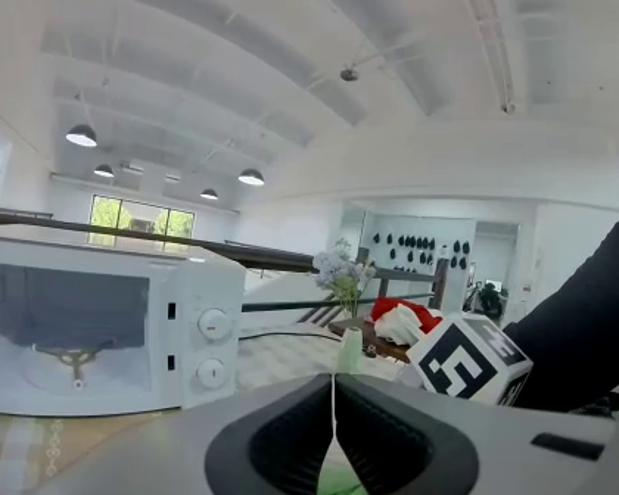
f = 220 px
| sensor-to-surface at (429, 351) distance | 0.16 metres |
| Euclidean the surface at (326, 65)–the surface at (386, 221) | 3.58 metres |
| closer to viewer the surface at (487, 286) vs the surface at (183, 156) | the surface at (487, 286) |
